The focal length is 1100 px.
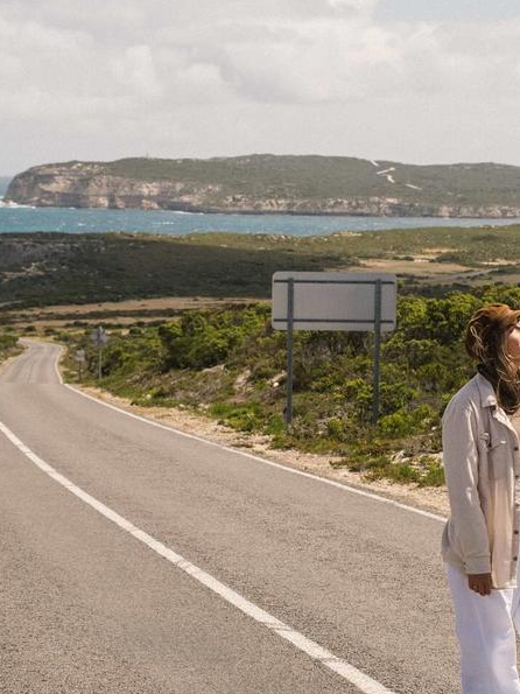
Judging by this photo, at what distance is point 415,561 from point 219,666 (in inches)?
142

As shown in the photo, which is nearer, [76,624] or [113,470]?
[76,624]

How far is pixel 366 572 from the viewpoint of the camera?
9.53 metres

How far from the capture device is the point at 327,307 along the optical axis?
21965 millimetres

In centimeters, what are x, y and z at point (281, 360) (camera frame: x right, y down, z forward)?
(60, 39, 3072)

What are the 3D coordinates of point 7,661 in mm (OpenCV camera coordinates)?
(-1596, 1991, 6981)

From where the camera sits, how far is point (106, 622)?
7.91 m

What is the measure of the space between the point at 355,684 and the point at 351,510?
6.61m

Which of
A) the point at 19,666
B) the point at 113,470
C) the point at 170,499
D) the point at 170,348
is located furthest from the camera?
the point at 170,348

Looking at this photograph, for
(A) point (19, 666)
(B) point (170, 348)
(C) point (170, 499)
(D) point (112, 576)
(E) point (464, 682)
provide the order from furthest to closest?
(B) point (170, 348) → (C) point (170, 499) → (D) point (112, 576) → (A) point (19, 666) → (E) point (464, 682)

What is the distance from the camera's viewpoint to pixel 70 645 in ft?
24.1

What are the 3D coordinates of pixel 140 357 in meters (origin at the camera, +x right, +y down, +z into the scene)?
(-6.05, 0.54, 55.68)

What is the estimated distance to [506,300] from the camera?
93.3 ft

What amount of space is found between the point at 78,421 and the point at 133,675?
20284 mm

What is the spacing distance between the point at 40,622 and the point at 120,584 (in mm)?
1226

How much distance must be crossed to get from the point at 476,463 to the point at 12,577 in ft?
18.5

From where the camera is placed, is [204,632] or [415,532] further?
[415,532]

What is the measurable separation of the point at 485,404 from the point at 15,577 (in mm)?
5700

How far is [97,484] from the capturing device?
15.2 metres

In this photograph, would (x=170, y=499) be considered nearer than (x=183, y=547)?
No

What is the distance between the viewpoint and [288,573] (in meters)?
9.48

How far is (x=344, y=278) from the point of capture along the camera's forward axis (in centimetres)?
2175

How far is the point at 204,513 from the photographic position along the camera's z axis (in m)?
12.6
